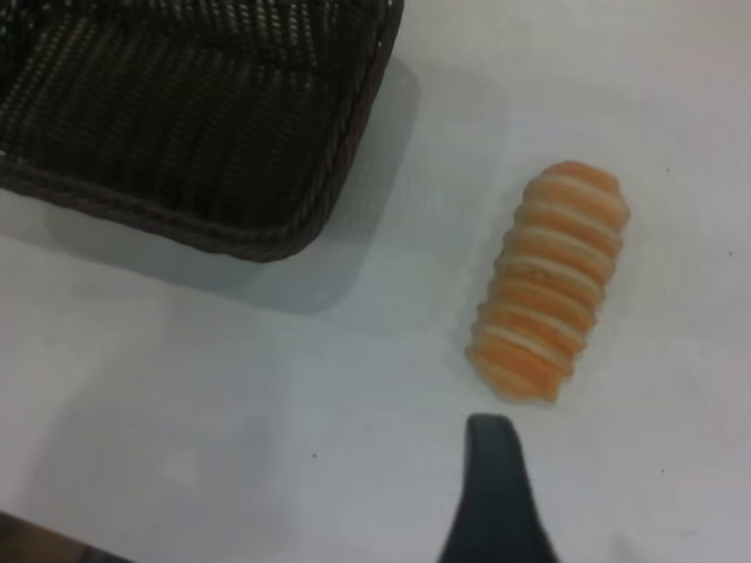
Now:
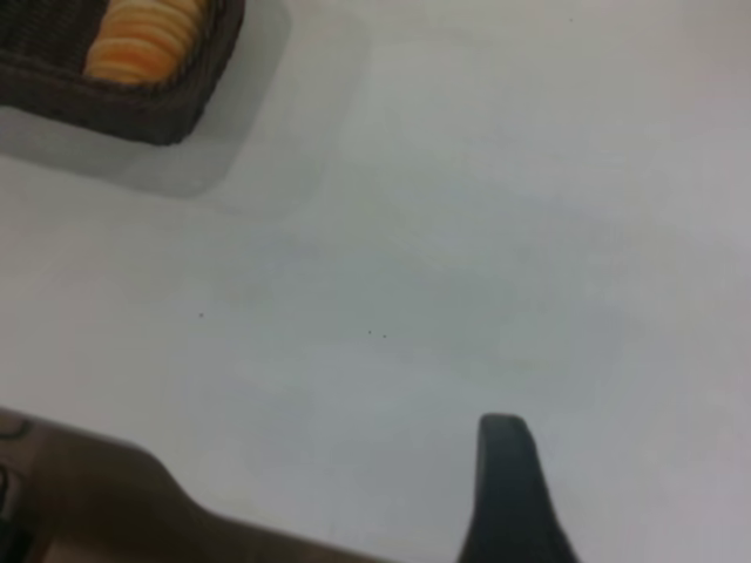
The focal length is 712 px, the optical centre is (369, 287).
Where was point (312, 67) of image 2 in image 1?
[442, 150]
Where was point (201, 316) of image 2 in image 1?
[322, 456]
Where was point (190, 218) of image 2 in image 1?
[311, 339]
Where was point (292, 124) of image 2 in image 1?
[420, 223]
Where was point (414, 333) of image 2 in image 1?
[561, 486]
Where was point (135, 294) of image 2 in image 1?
[256, 429]
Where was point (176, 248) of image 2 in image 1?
[297, 374]
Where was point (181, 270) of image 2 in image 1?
[302, 400]
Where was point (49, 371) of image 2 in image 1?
[173, 515]
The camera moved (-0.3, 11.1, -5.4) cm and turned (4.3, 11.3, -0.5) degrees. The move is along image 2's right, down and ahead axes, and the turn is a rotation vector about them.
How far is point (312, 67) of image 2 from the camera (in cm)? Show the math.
In image 1: (442, 150)
Lens distortion: small
Without the rotation = (442, 150) rotated by (-4.3, -11.3, 0.5) degrees = (302, 205)
Shift in y = 205 − 67 = 138 px
Pixels from centre = 205 − 287 = -82 px
Depth = (focal length × move down − pixels from centre × move ahead) ÷ shift = (712 × 11.1 − (-82) × (-5.4)) ÷ 138 = (7903.2 − 442.8) ÷ 138 = 7460.4 ÷ 138 = 54.1 cm
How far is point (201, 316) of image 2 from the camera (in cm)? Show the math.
In image 1: (322, 456)
Lens distortion: small
Without the rotation = (322, 456) rotated by (-4.3, -11.3, 0.5) degrees = (173, 520)
Shift in y = 520 − 316 = 204 px
Pixels from centre = 520 − 287 = 233 px
Depth = (focal length × move down − pixels from centre × move ahead) ÷ shift = (712 × 11.1 − 233 × (-5.4)) ÷ 204 = (7903.2 − (-1258.2)) ÷ 204 = 9161.4 ÷ 204 = 44.9 cm
